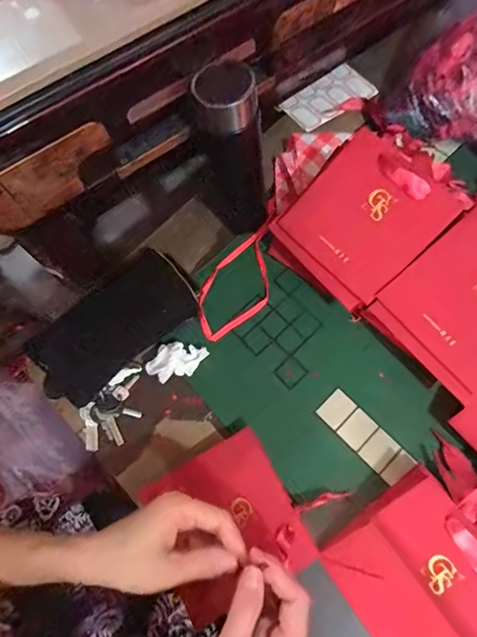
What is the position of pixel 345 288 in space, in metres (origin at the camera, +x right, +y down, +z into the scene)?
(0.122, -0.035, 0.456)

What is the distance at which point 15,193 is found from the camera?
0.349 meters

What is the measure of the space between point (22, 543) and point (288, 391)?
295 millimetres

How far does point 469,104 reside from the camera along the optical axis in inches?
20.44

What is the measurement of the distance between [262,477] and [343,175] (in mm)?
336

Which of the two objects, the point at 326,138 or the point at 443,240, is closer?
the point at 443,240

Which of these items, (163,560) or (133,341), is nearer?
(163,560)

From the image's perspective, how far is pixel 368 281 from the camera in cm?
44.5

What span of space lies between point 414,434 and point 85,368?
380mm

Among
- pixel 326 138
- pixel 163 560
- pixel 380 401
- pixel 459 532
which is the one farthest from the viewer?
pixel 326 138

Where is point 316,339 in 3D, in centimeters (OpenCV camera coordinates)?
(9.5, 2.5, 48.6)

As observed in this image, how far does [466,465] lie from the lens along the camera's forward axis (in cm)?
41.1

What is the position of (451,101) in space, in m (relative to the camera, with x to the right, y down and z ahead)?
(0.282, -0.286, 0.524)

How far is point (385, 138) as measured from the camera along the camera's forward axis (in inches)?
16.84

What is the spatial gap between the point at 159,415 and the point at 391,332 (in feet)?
0.928

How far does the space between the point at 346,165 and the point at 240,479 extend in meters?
0.357

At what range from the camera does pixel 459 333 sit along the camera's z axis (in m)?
0.418

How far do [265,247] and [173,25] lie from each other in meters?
0.260

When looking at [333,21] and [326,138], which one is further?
[326,138]

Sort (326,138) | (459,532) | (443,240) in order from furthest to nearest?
(326,138) → (443,240) → (459,532)

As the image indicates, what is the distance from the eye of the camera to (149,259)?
0.502 metres

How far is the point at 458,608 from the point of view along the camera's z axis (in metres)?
0.359

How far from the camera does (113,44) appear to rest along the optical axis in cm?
31.9
